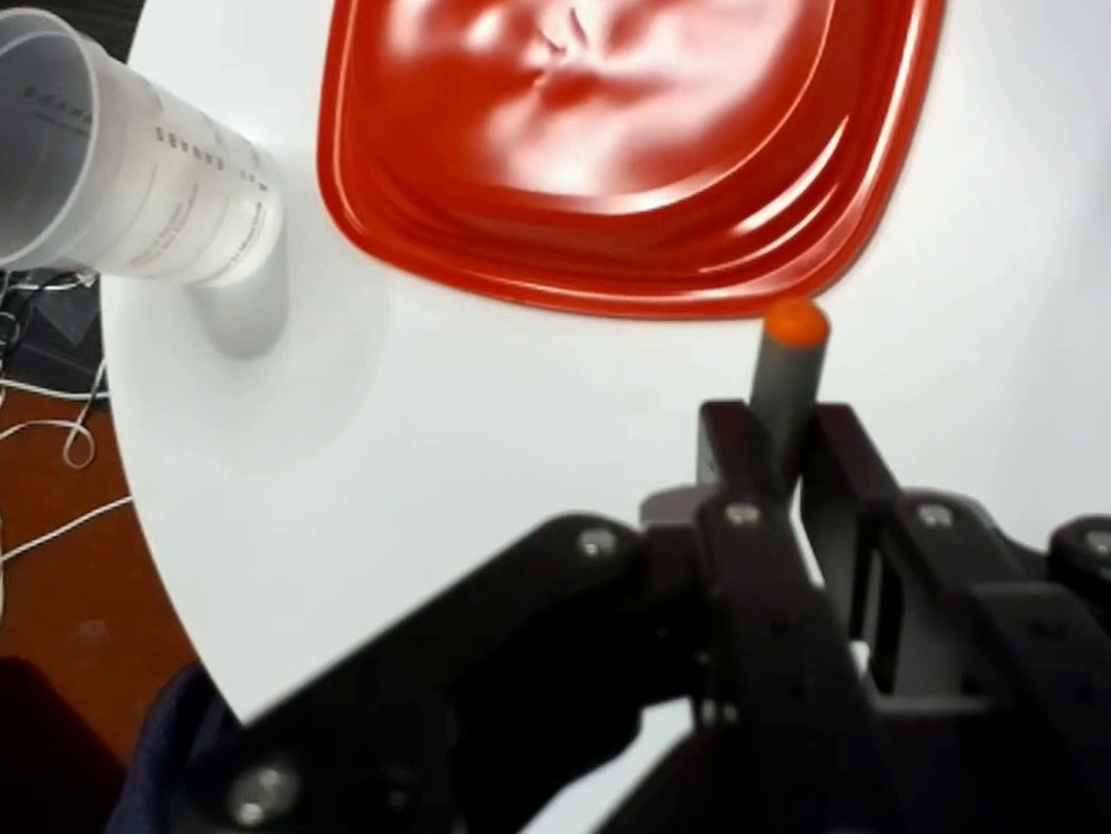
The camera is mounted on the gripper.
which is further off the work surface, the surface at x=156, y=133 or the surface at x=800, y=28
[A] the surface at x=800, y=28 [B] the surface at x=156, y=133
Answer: B
